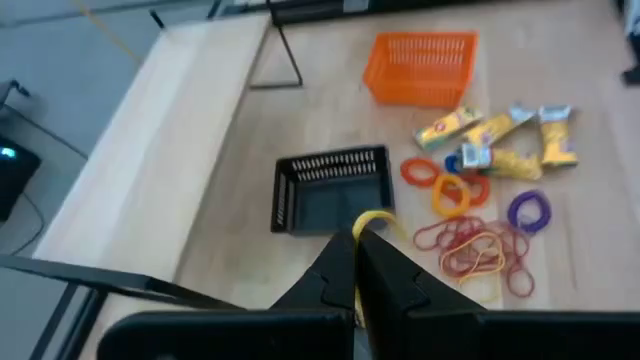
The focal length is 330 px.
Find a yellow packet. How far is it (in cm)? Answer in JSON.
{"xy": [432, 135], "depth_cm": 45.3}
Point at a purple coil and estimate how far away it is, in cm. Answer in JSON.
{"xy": [534, 195], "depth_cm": 39.3}
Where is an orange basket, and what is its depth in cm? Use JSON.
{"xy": [418, 73], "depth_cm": 53.1}
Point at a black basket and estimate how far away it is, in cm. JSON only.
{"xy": [332, 185], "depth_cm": 47.2}
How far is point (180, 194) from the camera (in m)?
0.345
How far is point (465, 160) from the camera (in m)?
0.406
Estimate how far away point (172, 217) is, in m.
0.332
